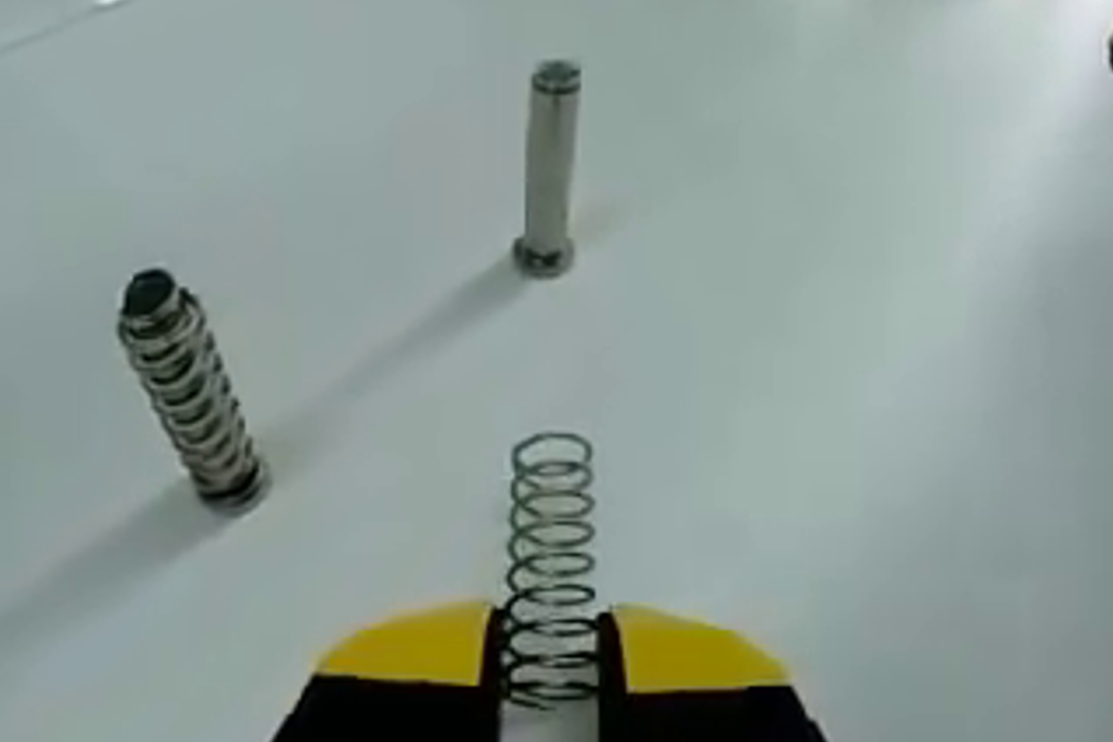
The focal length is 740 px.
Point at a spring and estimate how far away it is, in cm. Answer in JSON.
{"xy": [554, 537], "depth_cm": 14.5}
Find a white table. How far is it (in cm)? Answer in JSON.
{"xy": [932, 274], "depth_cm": 21.6}
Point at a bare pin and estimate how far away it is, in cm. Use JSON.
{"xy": [547, 166], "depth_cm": 18.1}
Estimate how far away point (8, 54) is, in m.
0.298
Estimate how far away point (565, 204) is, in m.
0.193
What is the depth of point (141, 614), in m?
0.120
